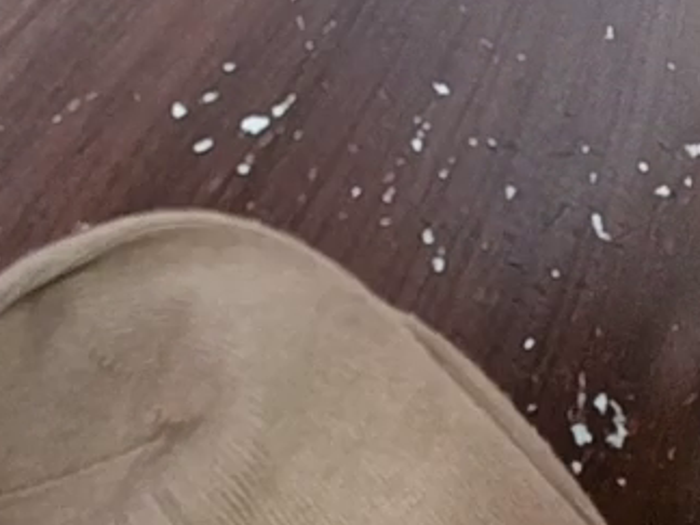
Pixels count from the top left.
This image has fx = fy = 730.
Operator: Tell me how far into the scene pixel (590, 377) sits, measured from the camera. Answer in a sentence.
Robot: The camera sees pixel (590, 377) at a depth of 132 mm.
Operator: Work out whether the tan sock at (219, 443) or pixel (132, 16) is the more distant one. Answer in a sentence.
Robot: Ranking the tan sock at (219, 443) and pixel (132, 16) by depth, the farther comes out as pixel (132, 16).
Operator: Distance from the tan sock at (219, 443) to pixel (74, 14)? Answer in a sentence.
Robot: distance from pixel (74, 14) to the tan sock at (219, 443) is roughly 105 mm
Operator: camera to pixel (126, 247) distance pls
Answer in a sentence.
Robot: Seen from the camera, pixel (126, 247) lies at a depth of 113 mm.
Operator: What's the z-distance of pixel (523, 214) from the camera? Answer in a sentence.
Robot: The distance between the lens and pixel (523, 214) is 147 mm.
